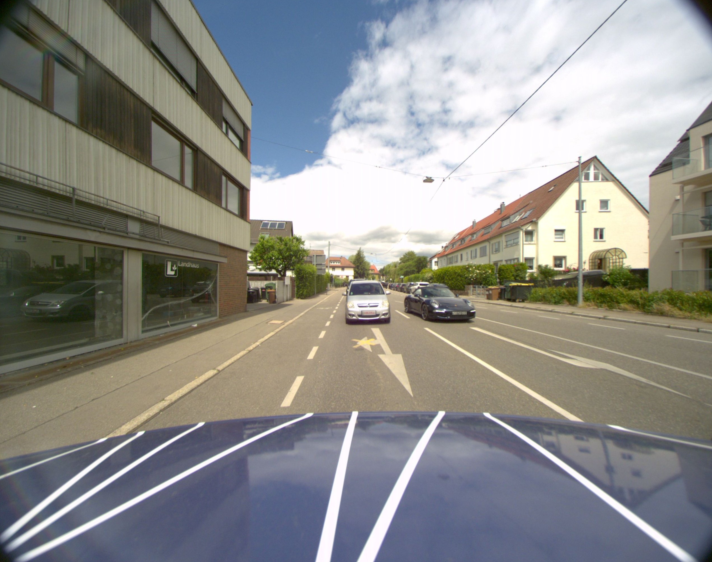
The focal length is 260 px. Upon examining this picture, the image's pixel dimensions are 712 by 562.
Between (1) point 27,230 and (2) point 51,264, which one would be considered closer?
(1) point 27,230

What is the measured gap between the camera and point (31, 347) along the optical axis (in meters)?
5.81

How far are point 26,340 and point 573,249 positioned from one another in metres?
36.7

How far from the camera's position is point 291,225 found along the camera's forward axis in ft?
127

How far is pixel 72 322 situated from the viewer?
30.7 ft

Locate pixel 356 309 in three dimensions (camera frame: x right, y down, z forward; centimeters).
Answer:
(1, 105, 945)

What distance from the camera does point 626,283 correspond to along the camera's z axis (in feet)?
64.5

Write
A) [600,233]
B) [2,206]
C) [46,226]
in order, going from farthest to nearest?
[600,233]
[46,226]
[2,206]

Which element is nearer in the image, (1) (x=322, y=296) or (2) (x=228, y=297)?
(2) (x=228, y=297)

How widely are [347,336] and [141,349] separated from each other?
5.18m

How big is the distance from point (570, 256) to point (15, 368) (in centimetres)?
3550

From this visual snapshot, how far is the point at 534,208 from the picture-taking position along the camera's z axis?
29.7m

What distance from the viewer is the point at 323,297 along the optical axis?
87.0ft

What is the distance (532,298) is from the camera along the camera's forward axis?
56.5ft

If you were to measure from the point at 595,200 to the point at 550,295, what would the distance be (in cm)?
1848

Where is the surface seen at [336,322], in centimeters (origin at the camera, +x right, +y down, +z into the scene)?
(-83, 172, 1069)

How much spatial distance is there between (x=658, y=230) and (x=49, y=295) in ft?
105

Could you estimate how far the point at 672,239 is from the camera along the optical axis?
1248 cm

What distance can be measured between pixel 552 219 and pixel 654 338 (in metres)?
23.3

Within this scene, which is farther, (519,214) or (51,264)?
(519,214)

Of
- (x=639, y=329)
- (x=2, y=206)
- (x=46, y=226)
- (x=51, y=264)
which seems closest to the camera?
(x=2, y=206)

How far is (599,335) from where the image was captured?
788cm

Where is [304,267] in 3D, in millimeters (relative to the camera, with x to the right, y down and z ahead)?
(-4452, -1136, 22064)
